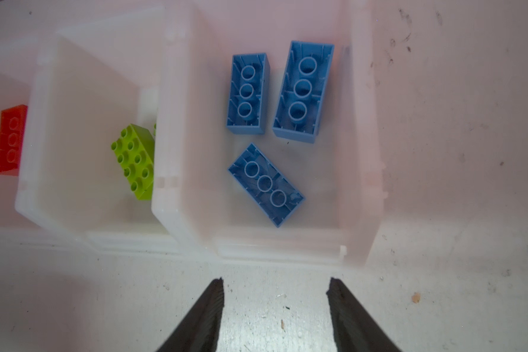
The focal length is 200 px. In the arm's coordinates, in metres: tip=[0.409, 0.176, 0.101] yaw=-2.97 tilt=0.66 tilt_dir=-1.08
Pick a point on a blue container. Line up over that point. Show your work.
Blue container: at (357, 154)
Going straight down, the gripper lands at: (294, 251)
Offset right in the image: about 0.044 m
Offset up in the image: about 0.062 m
Image right, in the arm's axes = (cos(yaw), sin(yaw)) = (cos(-2.97), sin(-2.97)) = (-0.985, -0.171)
Image up, in the arm's axes = (-sin(yaw), cos(yaw)) = (0.171, -0.985)
Move = offset right * image right + offset up * image up = 0.044 * (-0.985, -0.171) + 0.062 * (0.171, -0.985) = (-0.033, -0.069) m
New position = tip + move = (0.409, 0.176) + (-0.033, -0.069) = (0.376, 0.107) m
Distance to move = sqrt((-0.033)^2 + (-0.069)^2) = 0.076 m
Already lined up (within 0.02 m)? 0.076 >= 0.02, so no
